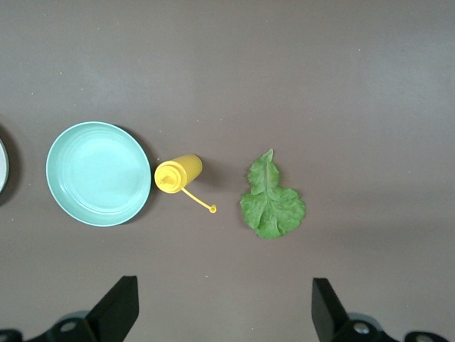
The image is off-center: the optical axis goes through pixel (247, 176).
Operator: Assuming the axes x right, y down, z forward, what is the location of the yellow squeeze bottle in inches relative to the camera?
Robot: -3.9, -0.3, 16.6
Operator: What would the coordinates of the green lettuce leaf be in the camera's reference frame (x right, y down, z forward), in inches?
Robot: 1.9, 2.5, 22.3
